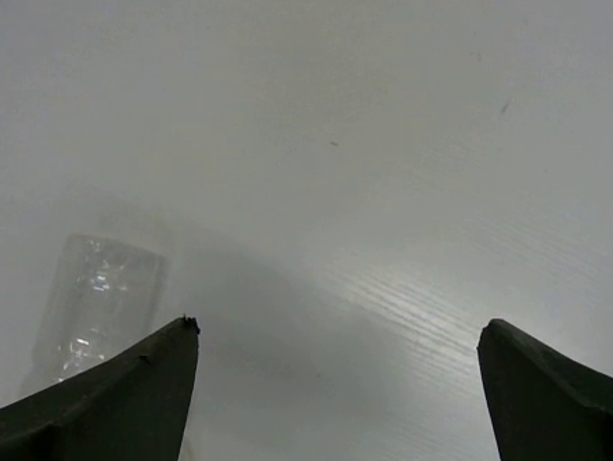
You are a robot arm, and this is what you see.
Let me know the depth of point column 259, row 141.
Depth: 16.6 in.
Check whether the distance from the camera to point column 79, row 334 exceeds 9 in. Answer yes or no.
Yes
How far does point column 74, row 216 lie from the point of view of this shot?
Its depth is about 16.8 in.
